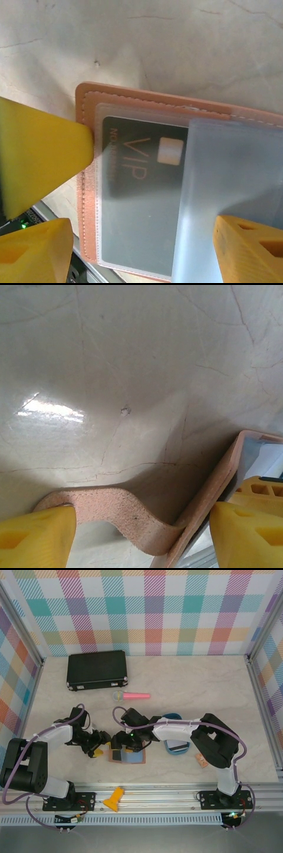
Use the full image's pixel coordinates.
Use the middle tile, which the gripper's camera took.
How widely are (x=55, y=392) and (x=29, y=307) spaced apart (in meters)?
0.022

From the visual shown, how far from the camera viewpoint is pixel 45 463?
0.075 meters

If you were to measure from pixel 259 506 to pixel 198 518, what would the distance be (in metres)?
0.051

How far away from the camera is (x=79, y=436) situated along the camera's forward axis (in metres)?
0.076

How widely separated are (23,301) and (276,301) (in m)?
0.091

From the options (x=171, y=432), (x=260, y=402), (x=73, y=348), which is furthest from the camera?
(x=260, y=402)

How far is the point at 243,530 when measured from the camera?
0.220ft

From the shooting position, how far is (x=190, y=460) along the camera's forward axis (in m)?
0.130

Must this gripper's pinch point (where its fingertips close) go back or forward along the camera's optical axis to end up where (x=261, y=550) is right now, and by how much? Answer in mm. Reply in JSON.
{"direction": "back", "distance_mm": 35}

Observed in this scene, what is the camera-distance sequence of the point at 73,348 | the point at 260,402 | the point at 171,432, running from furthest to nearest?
the point at 260,402
the point at 171,432
the point at 73,348

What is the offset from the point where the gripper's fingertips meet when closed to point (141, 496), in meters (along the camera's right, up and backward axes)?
(0.001, -0.002, -0.031)

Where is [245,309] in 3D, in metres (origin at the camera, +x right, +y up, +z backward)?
(0.038, 0.042, -0.083)

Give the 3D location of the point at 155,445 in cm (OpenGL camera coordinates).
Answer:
(0.6, -0.8, -10.3)

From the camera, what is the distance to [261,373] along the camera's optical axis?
116 millimetres

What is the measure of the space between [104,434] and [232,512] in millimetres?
51

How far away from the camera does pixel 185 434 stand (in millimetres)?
111

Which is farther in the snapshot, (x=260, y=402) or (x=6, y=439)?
(x=260, y=402)

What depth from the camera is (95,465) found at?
8.9 cm

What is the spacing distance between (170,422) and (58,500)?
0.055 meters

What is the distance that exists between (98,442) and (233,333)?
0.065 meters

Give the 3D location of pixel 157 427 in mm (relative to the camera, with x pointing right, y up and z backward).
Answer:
(7, 0, -96)

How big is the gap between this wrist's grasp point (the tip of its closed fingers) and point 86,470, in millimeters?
28

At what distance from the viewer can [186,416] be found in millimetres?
102

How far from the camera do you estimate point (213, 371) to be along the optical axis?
0.310 feet

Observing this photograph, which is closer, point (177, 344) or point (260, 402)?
point (177, 344)

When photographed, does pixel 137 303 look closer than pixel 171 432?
Yes

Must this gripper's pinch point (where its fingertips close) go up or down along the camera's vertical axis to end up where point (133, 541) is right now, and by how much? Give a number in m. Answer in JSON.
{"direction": "down", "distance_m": 0.023}
